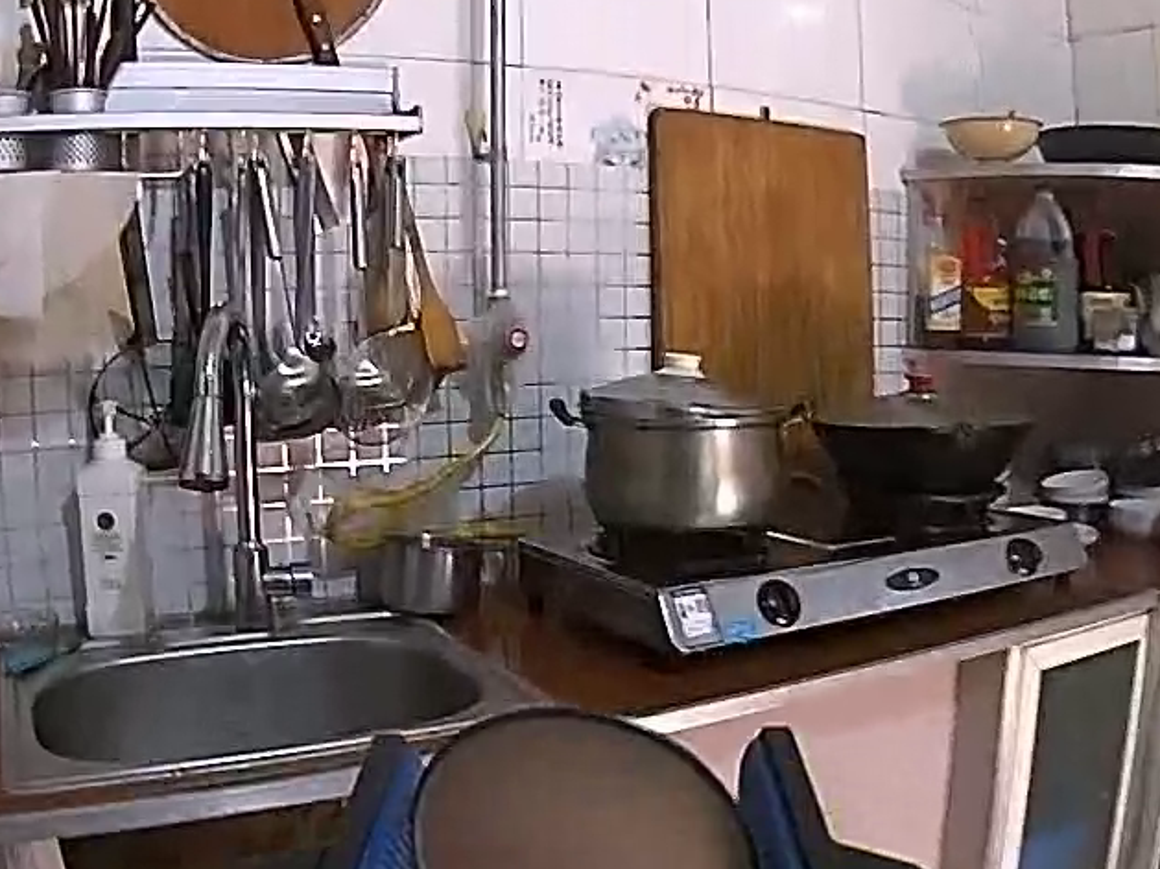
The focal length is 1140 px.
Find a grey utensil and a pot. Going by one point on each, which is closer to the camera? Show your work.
Grey utensil: pixel (581, 857), depth ≈ 11.0 cm
Pot: pixel (685, 456), depth ≈ 129.6 cm
Compare the depths: 11.0 < 129.6
Closer: grey utensil
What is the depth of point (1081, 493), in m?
1.939
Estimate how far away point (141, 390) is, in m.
1.329
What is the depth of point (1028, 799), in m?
1.416
